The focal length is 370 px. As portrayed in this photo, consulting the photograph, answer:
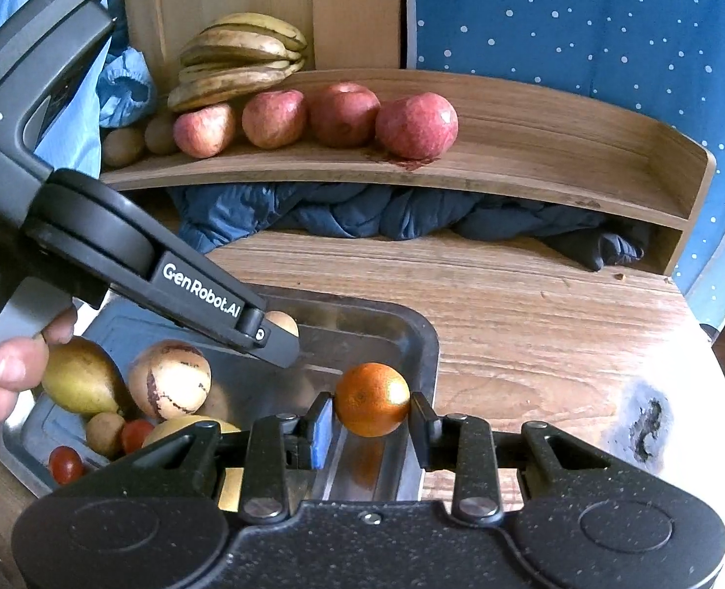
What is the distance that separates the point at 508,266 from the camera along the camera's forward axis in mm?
309

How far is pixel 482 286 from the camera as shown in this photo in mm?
292

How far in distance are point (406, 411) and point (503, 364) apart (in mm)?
131

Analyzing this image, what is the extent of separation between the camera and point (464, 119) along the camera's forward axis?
1.117 feet

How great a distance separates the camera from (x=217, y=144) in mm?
326

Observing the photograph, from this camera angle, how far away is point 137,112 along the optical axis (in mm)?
337

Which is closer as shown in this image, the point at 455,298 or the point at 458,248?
the point at 455,298

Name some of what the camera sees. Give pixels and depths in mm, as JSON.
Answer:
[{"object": "mandarin", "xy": [372, 406], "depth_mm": 132}, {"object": "wooden shelf", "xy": [539, 172], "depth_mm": 298}, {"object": "apples", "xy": [416, 125], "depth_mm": 276}]

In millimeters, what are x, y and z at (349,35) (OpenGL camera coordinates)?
(-15, 267, -311)

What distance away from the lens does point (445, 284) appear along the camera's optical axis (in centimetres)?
29.5

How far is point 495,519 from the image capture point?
5.0 cm

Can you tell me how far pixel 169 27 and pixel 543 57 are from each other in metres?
0.431

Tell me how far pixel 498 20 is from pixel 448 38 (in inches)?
2.19

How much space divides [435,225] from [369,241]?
63 mm

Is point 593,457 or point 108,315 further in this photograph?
point 108,315

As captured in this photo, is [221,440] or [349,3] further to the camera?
[349,3]

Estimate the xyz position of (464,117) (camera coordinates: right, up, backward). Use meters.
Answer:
(0.104, 0.184, -0.339)

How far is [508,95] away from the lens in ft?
1.031
